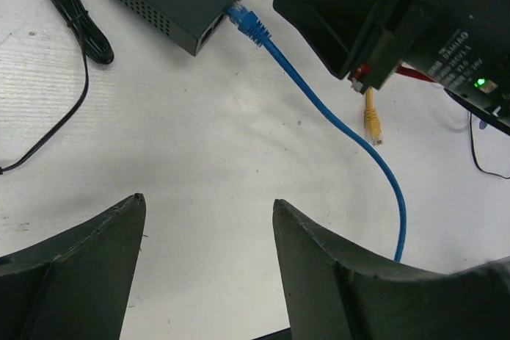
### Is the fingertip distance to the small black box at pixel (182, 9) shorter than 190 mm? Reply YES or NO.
YES.

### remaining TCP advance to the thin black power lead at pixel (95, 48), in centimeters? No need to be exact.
Around 12 cm.

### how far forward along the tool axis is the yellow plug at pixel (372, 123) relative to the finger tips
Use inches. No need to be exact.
Around 8 in.

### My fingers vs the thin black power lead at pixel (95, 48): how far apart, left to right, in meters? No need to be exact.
Left 0.08 m.

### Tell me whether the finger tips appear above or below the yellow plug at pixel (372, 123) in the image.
Below.

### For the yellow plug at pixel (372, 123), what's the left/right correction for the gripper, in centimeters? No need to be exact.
Right 18 cm.

